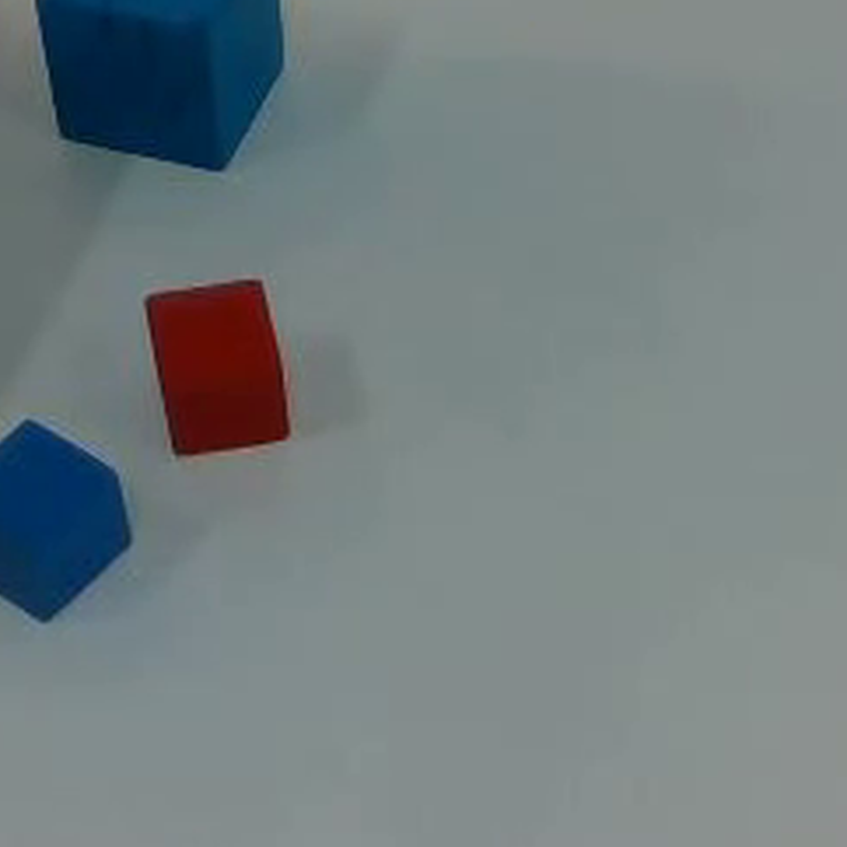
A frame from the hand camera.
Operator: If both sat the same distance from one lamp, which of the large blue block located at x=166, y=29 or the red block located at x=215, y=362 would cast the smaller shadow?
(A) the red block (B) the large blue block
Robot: A
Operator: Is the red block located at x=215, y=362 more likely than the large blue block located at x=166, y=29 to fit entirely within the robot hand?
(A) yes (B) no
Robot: A
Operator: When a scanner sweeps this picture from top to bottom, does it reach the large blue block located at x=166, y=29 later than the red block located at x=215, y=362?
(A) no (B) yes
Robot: A
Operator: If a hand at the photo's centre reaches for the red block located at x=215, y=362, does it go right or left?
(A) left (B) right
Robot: A
